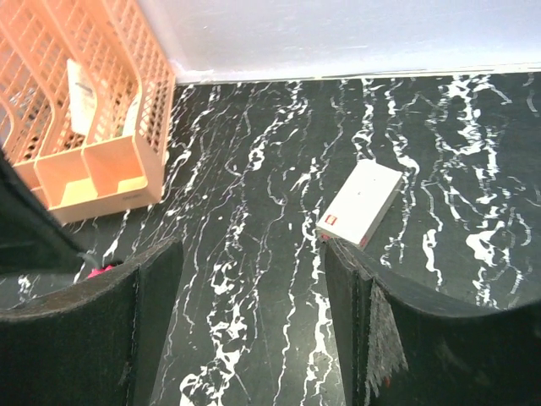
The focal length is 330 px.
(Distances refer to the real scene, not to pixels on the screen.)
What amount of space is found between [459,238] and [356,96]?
276 mm

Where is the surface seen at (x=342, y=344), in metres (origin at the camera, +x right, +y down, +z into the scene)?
(0.025, 0.049, 0.117)

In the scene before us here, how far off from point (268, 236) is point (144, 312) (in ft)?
1.11

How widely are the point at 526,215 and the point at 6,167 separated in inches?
18.74

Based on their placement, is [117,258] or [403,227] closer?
[403,227]

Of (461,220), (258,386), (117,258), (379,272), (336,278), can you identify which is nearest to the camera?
(379,272)

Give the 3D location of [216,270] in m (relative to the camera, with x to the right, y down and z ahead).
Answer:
(-0.070, 0.082, 0.427)

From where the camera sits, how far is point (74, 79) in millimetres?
596

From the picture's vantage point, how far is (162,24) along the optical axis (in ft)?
1.96

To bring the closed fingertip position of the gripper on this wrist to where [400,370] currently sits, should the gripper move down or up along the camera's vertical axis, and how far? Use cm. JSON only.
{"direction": "down", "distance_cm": 1.8}

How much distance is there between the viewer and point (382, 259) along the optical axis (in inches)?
15.13

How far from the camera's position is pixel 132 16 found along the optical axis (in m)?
0.54

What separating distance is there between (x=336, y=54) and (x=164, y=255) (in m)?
0.54

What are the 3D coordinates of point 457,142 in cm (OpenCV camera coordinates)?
(25.1, -8.5, 44.4)

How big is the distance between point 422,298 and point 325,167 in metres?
0.41

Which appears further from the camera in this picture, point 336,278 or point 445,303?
point 336,278

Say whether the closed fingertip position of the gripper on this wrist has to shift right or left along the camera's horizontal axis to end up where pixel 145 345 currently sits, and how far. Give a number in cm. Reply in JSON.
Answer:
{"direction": "left", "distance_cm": 3.0}

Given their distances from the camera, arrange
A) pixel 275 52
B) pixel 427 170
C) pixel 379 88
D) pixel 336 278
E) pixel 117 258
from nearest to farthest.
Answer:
pixel 336 278 < pixel 427 170 < pixel 117 258 < pixel 379 88 < pixel 275 52

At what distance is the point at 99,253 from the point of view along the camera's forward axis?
1.594 ft

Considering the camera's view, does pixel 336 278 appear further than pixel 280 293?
No

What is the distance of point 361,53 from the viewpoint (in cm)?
55.1

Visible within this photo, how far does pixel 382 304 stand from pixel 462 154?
1.408 feet

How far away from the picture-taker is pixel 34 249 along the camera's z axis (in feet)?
0.66

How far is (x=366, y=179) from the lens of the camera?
15.93 inches

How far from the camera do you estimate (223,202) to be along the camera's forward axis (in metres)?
0.48

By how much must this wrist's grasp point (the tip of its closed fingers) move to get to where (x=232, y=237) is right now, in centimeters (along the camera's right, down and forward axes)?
(-4.3, 2.5, 29.8)

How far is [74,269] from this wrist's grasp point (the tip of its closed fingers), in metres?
0.14
